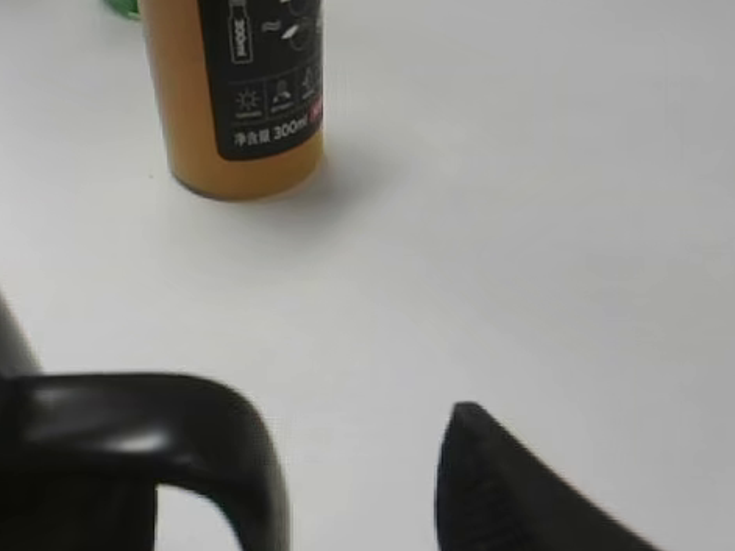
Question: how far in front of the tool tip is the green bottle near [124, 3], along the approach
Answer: 0.258 m.

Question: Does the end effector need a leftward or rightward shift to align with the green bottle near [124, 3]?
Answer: Left.

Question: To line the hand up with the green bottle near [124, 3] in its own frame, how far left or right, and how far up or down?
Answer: Left: 0.070 m, then up: 0.057 m.

